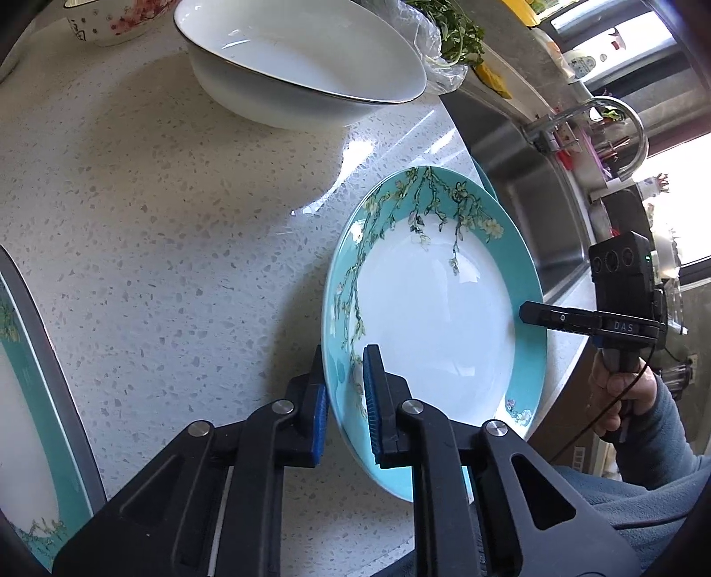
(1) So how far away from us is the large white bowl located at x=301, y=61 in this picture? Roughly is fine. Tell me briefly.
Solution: Around 19 cm.
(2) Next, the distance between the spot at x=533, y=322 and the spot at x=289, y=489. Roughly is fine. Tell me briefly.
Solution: My estimate is 23 cm.
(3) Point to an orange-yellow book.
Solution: I don't see the orange-yellow book anywhere in the frame.
